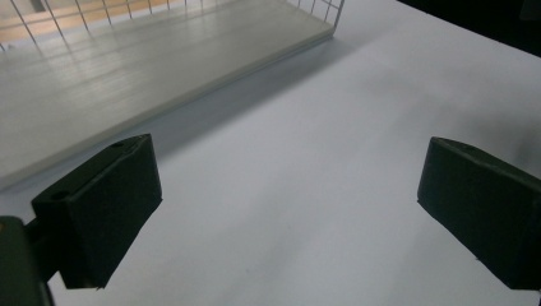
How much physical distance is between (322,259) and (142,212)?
13.7 centimetres

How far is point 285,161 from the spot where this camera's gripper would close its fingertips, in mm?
122

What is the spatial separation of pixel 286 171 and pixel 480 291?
0.511 feet

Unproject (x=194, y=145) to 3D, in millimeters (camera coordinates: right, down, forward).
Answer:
(-63, -5, 234)

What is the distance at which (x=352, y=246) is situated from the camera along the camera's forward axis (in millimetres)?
192

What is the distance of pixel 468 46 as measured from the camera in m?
0.415

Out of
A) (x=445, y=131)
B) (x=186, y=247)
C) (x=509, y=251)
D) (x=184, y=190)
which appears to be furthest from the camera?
(x=445, y=131)

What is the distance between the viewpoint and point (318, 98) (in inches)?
11.63

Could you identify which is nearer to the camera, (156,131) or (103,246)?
(103,246)

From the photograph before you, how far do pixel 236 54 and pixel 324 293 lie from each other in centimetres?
24.8

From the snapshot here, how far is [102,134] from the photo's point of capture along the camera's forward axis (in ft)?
0.705

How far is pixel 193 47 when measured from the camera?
0.303 meters

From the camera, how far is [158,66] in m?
0.275

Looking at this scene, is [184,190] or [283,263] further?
[184,190]

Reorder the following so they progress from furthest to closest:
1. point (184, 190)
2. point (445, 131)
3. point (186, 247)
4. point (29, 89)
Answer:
point (445, 131), point (29, 89), point (184, 190), point (186, 247)

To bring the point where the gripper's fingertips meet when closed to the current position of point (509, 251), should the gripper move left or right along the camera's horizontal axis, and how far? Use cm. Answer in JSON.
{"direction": "right", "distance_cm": 4.6}

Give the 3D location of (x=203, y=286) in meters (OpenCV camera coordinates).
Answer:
(-0.039, 0.080, 0.164)

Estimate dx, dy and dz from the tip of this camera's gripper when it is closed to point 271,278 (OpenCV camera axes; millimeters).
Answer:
(-10, 72, 59)

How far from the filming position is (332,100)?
29.6 cm

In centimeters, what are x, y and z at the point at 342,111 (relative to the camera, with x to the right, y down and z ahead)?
(7.6, -4.2, 28.6)

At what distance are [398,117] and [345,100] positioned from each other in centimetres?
5.9

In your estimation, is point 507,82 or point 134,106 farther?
point 507,82

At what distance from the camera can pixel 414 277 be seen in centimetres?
18.4

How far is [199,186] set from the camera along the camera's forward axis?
0.684 feet

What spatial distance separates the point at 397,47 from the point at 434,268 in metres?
0.312

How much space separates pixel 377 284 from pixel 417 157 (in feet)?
0.435

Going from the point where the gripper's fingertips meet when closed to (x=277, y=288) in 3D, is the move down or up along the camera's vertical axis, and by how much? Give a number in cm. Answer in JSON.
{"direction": "down", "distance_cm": 7.7}
